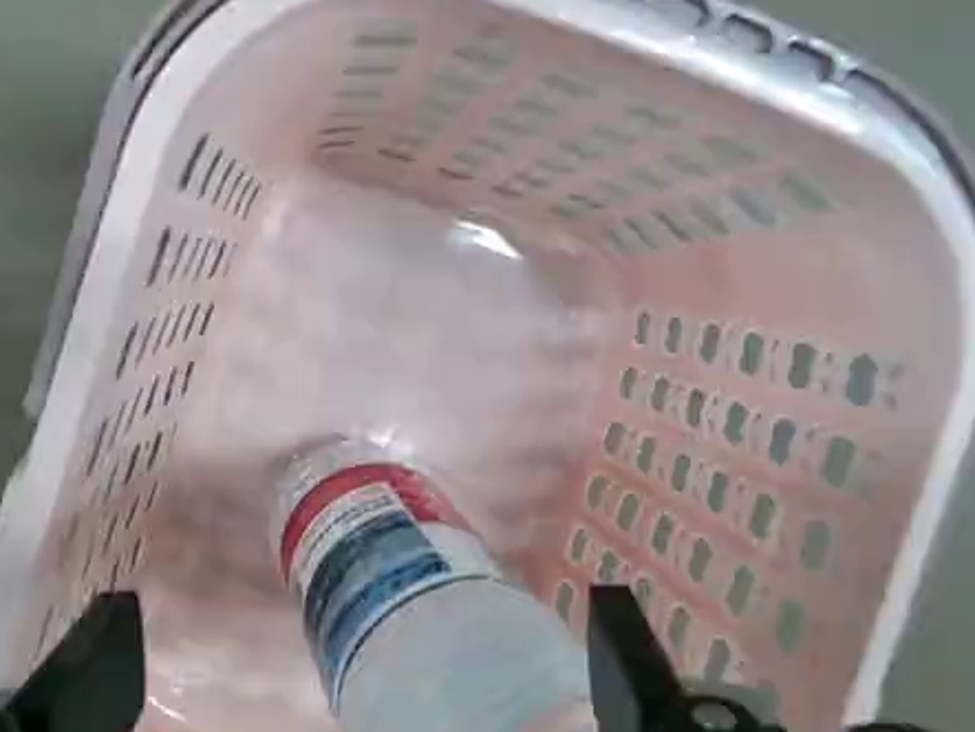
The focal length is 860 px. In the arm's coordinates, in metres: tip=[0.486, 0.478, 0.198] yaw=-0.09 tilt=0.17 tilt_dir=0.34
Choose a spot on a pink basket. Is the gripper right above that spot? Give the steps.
Pink basket: pixel (354, 345)
Spot straight below the gripper: (328, 422)
Offset right in the image ≈ 0.010 m
Offset up in the image ≈ 0.030 m
Image right, in the arm's axes = (cos(yaw), sin(yaw)) = (cos(-0.09), sin(-0.09)) = (0.996, -0.090)
Image up, in the arm's axes = (-sin(yaw), cos(yaw)) = (0.090, 0.996)
Move = offset right × image right + offset up × image up = 0.010 × (0.996, -0.090) + 0.030 × (0.090, 0.996) = (0.013, 0.029) m
Goal = tip + move = (0.486, 0.478) + (0.013, 0.029) = (0.499, 0.507) m
Distance to move = √(0.013² + 0.029²) = 0.032 m
Lined up (within 0.02 m)? 0.032 ≥ 0.02, so no
